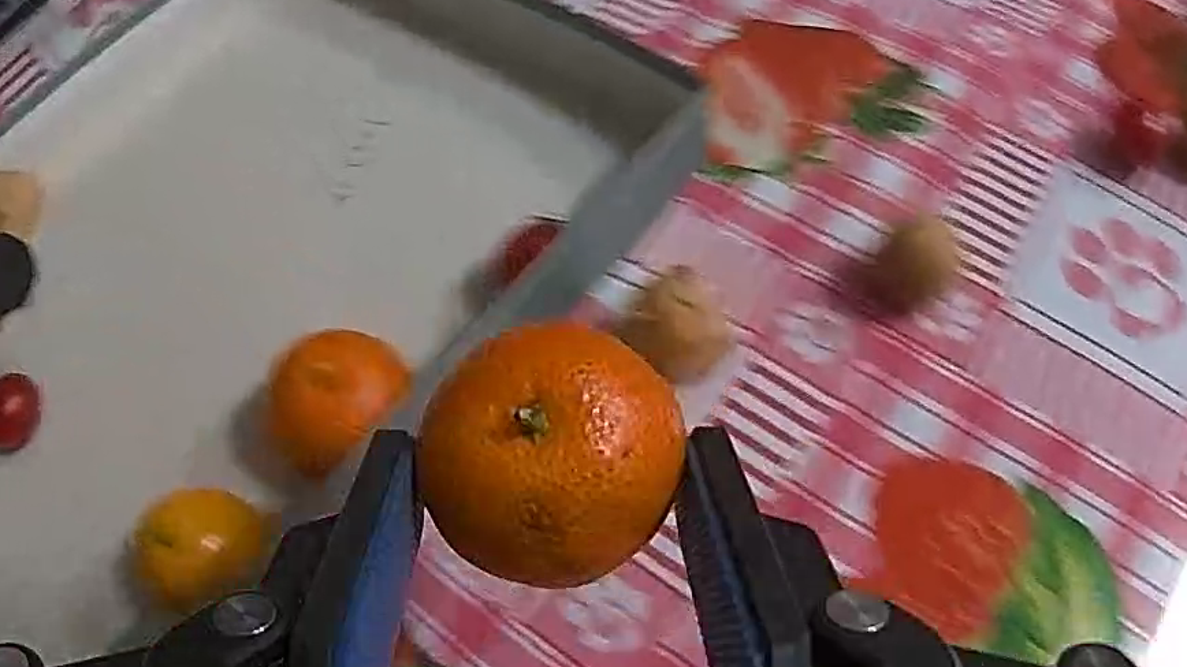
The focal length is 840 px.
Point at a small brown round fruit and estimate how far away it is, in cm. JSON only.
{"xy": [676, 324], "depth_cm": 20.5}
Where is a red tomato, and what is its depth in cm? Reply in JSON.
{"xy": [7, 410], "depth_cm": 21.4}
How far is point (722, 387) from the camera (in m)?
0.218
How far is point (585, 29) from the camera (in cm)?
25.9
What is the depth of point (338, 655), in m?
0.075
